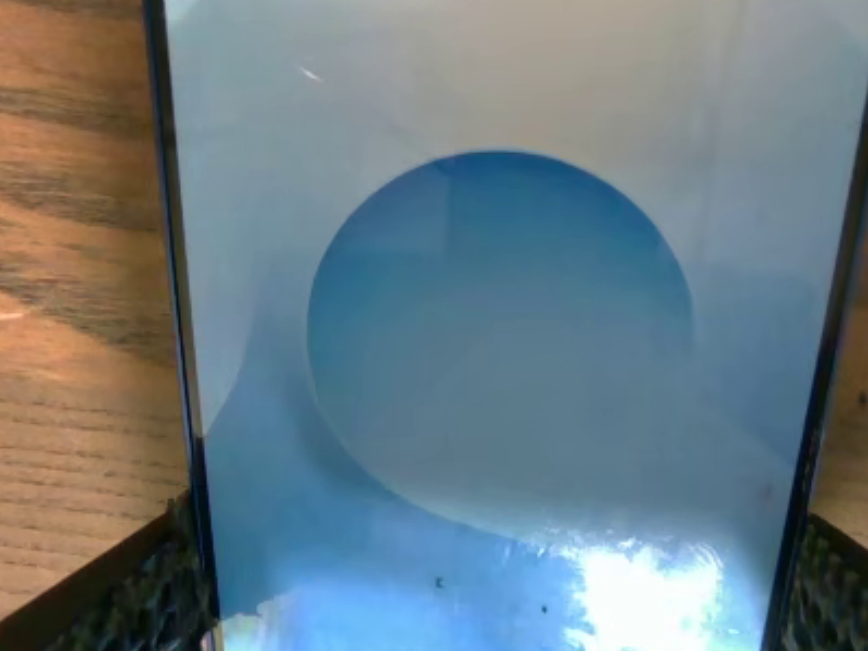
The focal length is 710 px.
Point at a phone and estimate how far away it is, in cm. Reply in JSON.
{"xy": [521, 120], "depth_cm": 7.1}
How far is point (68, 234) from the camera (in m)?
0.087
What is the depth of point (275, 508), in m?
0.086
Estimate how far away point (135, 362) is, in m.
0.091
